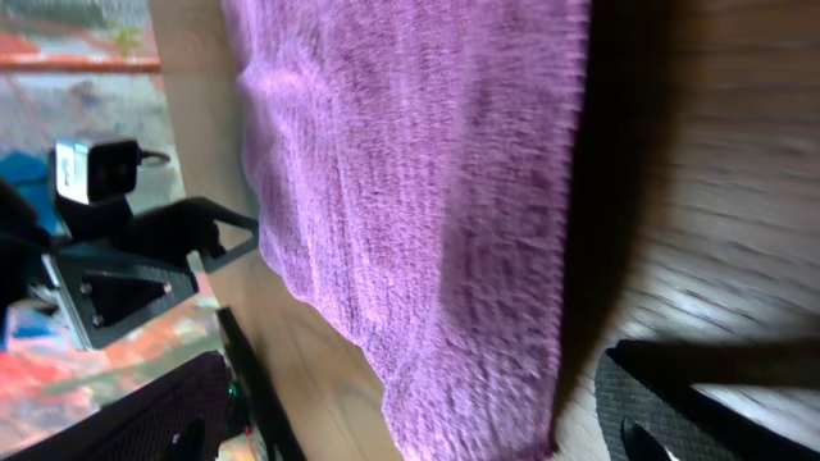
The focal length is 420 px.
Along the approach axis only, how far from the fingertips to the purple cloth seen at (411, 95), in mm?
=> 65 mm.
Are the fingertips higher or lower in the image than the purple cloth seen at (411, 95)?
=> Lower.
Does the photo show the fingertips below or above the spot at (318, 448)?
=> Above.
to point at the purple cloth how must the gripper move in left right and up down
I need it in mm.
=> 1 mm right, then 55 mm up.
